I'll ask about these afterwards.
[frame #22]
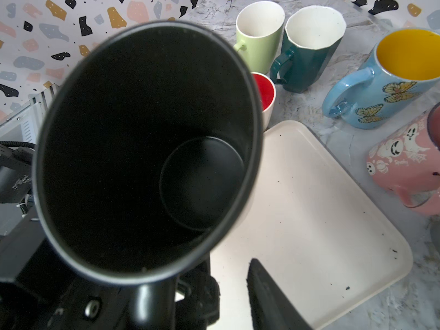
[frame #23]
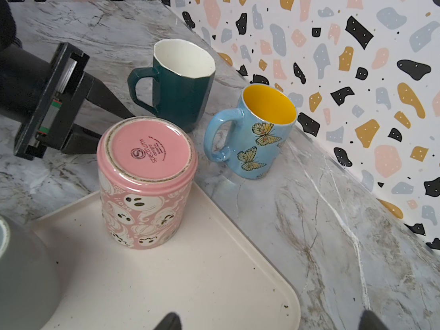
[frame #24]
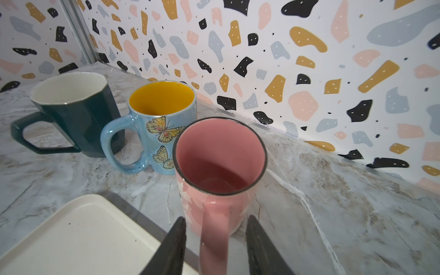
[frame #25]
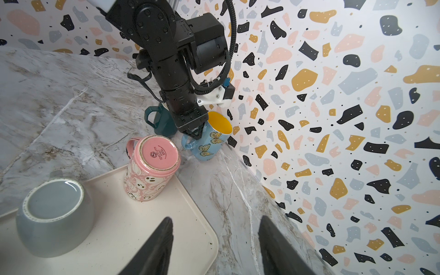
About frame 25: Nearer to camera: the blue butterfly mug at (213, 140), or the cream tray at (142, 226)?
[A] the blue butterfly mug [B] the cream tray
B
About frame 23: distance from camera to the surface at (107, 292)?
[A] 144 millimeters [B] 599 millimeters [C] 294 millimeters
C
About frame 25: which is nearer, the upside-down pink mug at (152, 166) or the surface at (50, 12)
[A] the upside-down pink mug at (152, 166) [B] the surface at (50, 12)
A
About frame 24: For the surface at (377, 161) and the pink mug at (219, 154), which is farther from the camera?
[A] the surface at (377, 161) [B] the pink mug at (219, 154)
A
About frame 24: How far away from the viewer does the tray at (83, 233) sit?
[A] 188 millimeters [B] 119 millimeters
A
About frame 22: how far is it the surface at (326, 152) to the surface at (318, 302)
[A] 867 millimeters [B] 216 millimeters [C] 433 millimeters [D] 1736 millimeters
B
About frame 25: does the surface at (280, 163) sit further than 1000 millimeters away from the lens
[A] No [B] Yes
A
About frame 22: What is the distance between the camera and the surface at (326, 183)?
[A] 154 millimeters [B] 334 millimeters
B
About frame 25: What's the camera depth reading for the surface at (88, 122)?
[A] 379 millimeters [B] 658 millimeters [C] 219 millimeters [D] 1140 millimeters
A
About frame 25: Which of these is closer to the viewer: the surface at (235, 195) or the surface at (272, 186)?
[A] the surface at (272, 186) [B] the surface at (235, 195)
B
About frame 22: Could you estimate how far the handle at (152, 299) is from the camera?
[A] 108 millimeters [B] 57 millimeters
B
